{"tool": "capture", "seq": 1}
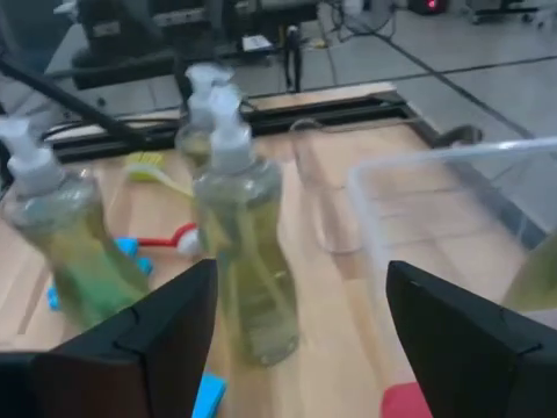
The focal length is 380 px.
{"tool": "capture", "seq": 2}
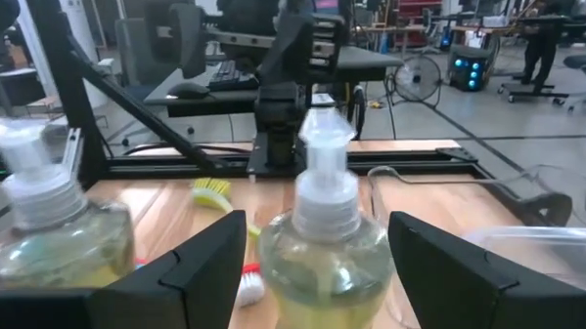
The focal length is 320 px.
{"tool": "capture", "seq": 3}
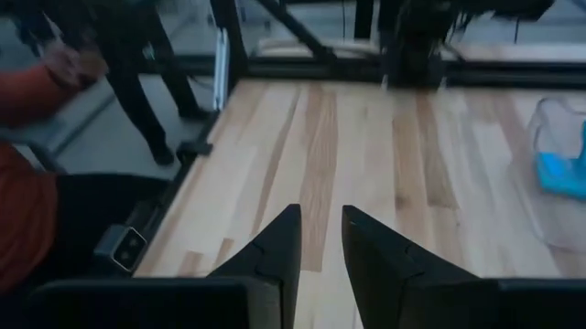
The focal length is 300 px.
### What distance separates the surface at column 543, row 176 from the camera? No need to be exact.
roughly 40 cm

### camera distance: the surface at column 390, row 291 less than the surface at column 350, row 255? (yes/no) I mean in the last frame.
yes

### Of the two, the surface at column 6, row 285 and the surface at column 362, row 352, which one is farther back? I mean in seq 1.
the surface at column 6, row 285

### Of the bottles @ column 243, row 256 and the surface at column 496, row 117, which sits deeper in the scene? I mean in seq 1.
the surface at column 496, row 117

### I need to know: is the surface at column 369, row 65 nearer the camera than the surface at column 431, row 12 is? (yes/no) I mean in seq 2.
yes

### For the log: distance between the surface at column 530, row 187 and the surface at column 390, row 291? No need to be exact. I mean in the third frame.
roughly 44 cm

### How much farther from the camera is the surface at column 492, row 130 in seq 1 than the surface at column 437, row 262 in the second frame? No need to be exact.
246 cm

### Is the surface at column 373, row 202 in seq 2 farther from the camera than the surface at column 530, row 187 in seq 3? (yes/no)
yes

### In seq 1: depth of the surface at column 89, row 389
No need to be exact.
roughly 4 cm

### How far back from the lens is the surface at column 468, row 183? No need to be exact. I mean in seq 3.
roughly 41 cm

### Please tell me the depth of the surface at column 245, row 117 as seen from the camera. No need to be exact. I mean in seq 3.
roughly 56 cm

